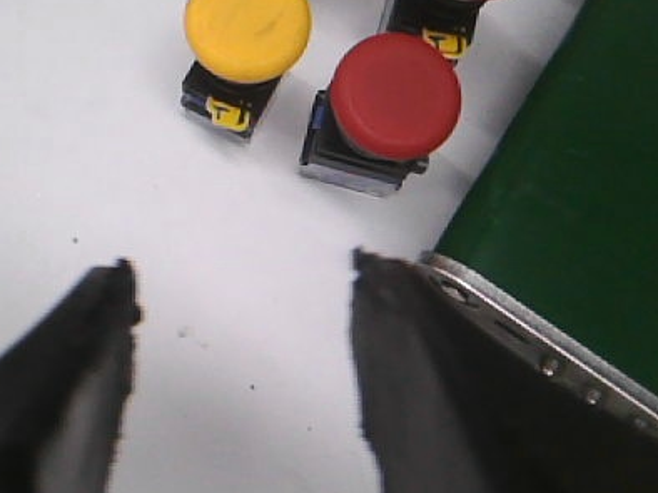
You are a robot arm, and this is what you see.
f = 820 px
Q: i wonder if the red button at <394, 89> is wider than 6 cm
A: no
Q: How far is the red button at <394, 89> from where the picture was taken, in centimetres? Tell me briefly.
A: The red button at <394, 89> sits 23.8 cm from the camera.
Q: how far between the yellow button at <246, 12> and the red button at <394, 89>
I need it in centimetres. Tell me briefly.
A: From the yellow button at <246, 12> to the red button at <394, 89> it is 4.9 cm.
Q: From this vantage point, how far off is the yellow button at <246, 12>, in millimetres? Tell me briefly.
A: Measured from the camera, the yellow button at <246, 12> is 243 mm away.
